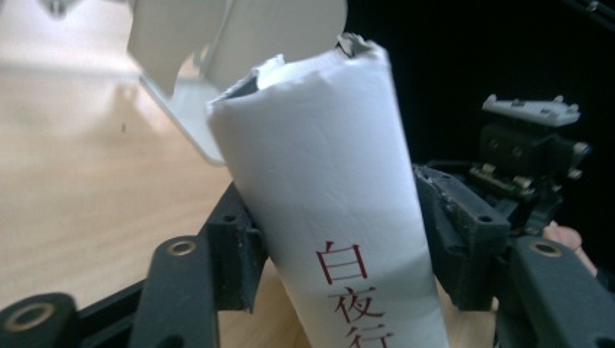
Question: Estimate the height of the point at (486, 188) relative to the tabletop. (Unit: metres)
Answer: 0.124 metres

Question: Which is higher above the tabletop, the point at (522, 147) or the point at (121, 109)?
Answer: The point at (522, 147)

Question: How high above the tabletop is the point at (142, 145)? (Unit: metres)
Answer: 0.000 metres

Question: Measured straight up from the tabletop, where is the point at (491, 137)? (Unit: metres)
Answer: 0.152 metres

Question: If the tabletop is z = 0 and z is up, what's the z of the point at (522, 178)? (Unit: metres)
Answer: 0.146 metres

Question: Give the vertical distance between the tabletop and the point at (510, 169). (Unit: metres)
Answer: 0.144 metres

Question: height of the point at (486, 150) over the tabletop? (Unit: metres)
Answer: 0.143 metres

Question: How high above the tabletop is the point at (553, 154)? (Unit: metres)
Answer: 0.170 metres

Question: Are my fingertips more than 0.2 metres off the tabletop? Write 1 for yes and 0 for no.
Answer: 0

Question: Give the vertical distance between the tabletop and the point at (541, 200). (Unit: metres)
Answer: 0.143 metres

